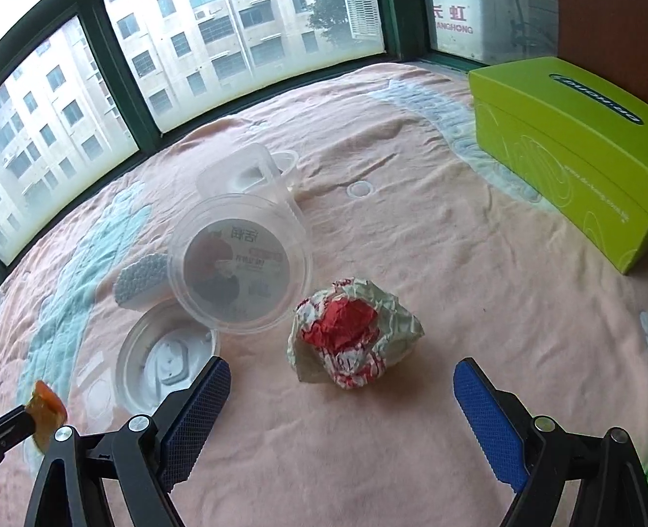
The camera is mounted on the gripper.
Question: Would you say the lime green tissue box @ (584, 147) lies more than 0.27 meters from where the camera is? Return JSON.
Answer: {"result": false}

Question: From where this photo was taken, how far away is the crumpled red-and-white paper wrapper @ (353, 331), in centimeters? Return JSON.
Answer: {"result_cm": 12.8}

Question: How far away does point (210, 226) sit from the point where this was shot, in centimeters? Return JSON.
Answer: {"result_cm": 19.7}

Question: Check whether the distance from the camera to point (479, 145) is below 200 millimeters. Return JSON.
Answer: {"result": false}

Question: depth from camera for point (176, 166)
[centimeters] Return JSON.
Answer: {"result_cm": 43.5}

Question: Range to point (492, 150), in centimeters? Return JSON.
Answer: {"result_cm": 25.6}

